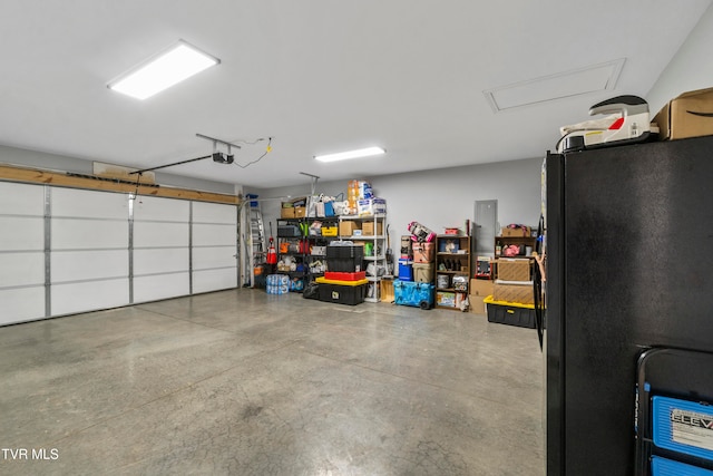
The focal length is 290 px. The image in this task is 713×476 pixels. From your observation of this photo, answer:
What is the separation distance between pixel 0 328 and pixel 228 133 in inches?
193

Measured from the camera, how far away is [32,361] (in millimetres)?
3395

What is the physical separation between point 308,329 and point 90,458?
281 centimetres

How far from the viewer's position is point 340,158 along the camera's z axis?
5430 mm

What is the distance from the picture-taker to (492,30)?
2.00 meters

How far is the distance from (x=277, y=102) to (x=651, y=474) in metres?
3.58

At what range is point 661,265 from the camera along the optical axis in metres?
0.99

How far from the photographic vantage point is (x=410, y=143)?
4520 millimetres

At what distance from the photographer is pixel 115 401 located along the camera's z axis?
8.32 ft

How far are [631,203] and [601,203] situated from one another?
0.08 metres

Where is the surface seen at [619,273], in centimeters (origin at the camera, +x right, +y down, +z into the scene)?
(93, 13, 103)

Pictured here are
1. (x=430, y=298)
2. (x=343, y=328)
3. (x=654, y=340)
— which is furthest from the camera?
(x=430, y=298)

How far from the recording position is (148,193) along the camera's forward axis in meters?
6.45

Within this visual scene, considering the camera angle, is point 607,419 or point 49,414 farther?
point 49,414

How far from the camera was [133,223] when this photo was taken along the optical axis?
6270 millimetres

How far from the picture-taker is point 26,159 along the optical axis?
16.0 ft

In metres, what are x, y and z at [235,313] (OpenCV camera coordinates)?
(-2.29, 1.43, 5.53)

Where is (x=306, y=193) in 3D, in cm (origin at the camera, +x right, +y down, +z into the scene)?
(-139, -125, 820)

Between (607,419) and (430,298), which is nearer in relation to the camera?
(607,419)

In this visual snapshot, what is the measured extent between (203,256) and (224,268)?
0.69m

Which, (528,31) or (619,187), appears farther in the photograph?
(528,31)

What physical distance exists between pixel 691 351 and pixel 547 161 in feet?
2.51

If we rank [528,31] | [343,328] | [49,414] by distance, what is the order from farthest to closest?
[343,328]
[49,414]
[528,31]
